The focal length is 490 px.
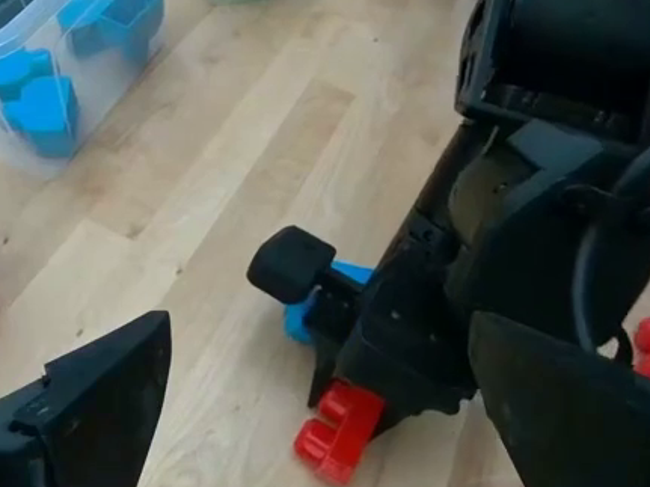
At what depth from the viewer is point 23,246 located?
14.26 inches

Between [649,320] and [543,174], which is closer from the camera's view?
[543,174]

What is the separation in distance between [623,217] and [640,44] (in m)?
0.089

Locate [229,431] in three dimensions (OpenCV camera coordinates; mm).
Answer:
(-65, 129, 325)

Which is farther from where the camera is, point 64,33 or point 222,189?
point 222,189

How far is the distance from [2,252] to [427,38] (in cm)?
49.7

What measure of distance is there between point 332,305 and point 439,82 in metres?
0.346

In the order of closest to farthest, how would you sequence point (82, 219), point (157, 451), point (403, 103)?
point (157, 451) → point (82, 219) → point (403, 103)

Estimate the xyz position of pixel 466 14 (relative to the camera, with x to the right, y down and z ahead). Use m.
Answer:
(0.169, -0.278, 0.620)

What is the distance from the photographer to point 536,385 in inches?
3.37

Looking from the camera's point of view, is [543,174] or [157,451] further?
[157,451]

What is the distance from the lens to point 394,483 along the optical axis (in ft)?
1.082

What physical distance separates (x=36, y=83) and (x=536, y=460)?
38.5 centimetres

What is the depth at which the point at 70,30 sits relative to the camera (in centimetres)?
33.7

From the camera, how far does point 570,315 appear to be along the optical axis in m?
0.185

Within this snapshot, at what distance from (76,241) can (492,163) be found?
316 millimetres

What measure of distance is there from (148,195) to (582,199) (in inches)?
13.19

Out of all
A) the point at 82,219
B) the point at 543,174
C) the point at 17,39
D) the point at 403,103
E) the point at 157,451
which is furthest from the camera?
the point at 403,103

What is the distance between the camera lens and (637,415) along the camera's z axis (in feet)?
0.217

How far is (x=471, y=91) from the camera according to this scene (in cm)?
21.7

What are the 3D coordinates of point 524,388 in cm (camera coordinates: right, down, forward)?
(3.4, 2.5, 8.9)

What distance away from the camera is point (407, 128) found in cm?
50.3

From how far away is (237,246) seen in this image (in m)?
0.398
